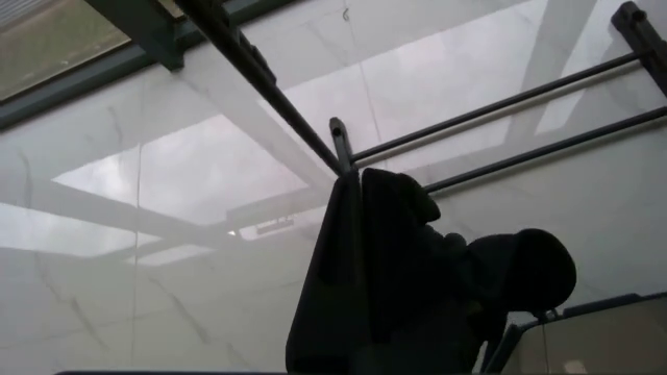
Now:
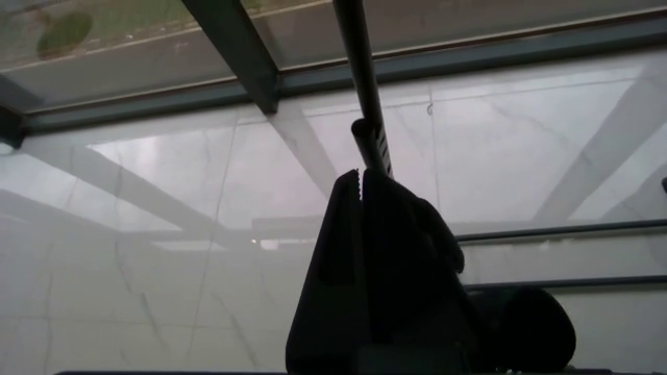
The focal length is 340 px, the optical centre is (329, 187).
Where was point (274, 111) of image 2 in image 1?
[181, 66]
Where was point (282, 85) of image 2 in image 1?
[182, 34]
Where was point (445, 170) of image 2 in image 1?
[376, 72]
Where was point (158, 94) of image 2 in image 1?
[53, 82]
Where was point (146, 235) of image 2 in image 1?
[65, 238]
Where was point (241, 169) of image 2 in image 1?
[155, 136]
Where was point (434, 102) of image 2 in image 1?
[348, 6]
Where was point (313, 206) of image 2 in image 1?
[239, 154]
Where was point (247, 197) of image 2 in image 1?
[166, 164]
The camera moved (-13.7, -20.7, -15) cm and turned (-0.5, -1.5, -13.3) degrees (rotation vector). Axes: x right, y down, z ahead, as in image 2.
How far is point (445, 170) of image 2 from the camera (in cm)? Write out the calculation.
In image 1: (376, 72)
Lens distortion: small
With the camera's turn undone = (376, 72) rotated by (0.5, 1.5, 13.3) degrees = (411, 83)
Shift in y = 83 - 170 = -87 px
Pixels from centre = 83 - 187 = -104 px
Depth = (focal length × move down - pixels from centre × move ahead) / shift = (340 × (-20.7) - (-104) × (-15)) / (-87) = (-7038 - 1560) / (-87) = -8598 / (-87) = 98.8 cm
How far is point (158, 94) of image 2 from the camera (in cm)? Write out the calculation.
In image 1: (53, 82)
Lens distortion: small
With the camera's turn undone = (53, 82) rotated by (0.5, 1.5, 13.3) degrees = (98, 22)
Shift in y = 22 - 94 = -72 px
Pixels from centre = 22 - 187 = -165 px
Depth = (focal length × move down - pixels from centre × move ahead) / shift = (340 × (-20.7) - (-165) × (-15)) / (-72) = (-7038 - 2475) / (-72) = -9513 / (-72) = 132.1 cm
